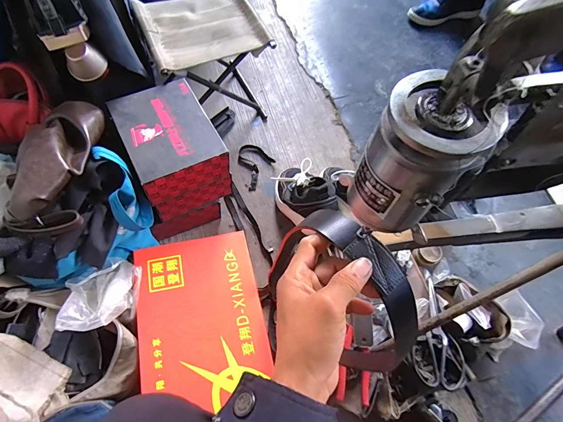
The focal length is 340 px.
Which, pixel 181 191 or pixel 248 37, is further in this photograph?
pixel 248 37

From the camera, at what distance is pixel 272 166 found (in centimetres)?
86.3

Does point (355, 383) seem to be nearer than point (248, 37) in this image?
Yes

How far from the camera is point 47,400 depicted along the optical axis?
477 mm

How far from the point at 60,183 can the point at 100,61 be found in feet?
0.832

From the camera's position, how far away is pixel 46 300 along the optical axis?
0.519 metres

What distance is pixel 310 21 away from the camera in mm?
1070

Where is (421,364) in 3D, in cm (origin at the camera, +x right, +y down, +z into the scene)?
(25.2, 28.2, 63.4)

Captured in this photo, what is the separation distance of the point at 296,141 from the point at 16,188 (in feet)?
2.065

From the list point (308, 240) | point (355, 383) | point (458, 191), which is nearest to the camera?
point (458, 191)

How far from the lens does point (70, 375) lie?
0.517 meters

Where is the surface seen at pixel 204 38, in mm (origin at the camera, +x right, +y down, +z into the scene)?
(-162, -355, 699)

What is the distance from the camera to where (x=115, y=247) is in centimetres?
57.2

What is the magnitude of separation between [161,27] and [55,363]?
0.663 metres

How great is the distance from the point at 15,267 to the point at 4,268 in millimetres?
16

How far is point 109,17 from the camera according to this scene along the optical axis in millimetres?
561

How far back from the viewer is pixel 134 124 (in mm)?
604

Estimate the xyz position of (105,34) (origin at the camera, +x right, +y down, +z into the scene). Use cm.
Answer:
(-30.7, -30.7, 57.5)

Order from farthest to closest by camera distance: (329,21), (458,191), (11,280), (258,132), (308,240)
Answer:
1. (329,21)
2. (258,132)
3. (11,280)
4. (308,240)
5. (458,191)

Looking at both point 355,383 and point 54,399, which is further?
point 355,383

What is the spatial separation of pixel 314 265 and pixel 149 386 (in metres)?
0.365

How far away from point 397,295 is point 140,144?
0.485m

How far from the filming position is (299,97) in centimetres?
97.3
